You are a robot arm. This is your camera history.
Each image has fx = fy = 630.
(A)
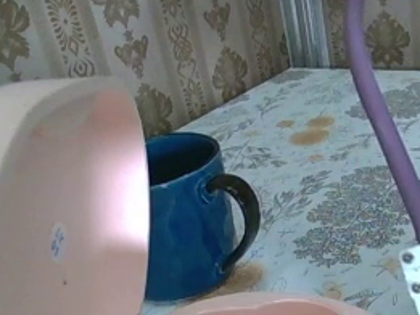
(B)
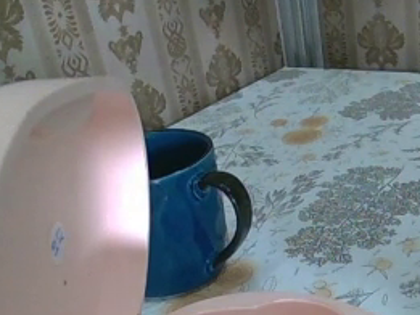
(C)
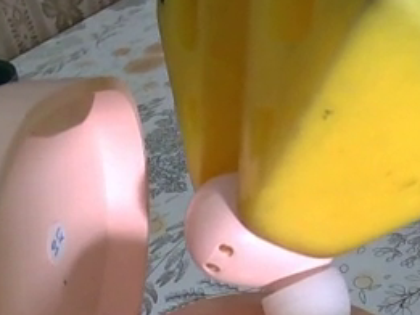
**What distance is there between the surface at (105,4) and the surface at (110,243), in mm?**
roughly 769 mm

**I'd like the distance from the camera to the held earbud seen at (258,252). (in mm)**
roughly 77 mm

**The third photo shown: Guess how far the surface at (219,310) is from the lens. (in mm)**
roughly 91 mm

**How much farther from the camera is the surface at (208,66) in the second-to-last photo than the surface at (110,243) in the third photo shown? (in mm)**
696 mm

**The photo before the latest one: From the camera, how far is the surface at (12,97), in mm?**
roughly 72 mm

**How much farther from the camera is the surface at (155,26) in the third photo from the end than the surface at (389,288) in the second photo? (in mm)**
353 mm

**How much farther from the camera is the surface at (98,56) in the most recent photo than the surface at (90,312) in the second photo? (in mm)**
539 mm

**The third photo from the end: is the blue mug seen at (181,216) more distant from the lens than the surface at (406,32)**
no

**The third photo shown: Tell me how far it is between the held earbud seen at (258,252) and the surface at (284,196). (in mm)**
roughly 12 mm

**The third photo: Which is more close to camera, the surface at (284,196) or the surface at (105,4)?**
the surface at (284,196)

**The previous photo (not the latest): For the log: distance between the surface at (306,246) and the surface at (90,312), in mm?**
roughly 337 mm

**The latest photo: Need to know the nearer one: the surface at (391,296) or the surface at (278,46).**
the surface at (278,46)

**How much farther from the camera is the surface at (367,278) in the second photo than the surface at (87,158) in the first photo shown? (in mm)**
275 mm

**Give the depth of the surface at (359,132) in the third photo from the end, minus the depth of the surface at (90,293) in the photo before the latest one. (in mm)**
498 mm

